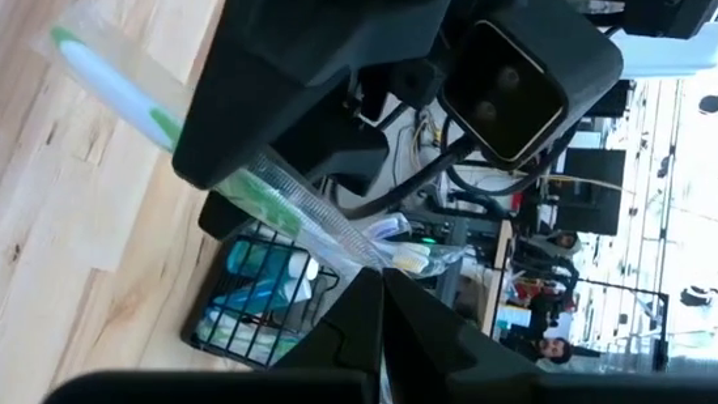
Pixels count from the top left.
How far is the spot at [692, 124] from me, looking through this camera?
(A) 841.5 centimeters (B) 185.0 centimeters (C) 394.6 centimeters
(C)
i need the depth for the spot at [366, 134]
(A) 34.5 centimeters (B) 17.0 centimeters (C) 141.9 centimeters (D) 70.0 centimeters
(B)
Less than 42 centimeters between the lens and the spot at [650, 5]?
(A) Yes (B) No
(A)
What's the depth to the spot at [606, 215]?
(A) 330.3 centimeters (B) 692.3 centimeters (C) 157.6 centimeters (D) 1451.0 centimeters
(A)
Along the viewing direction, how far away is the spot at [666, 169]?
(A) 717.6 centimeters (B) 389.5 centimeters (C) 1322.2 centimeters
(B)
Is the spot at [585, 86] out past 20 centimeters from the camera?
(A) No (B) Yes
(A)
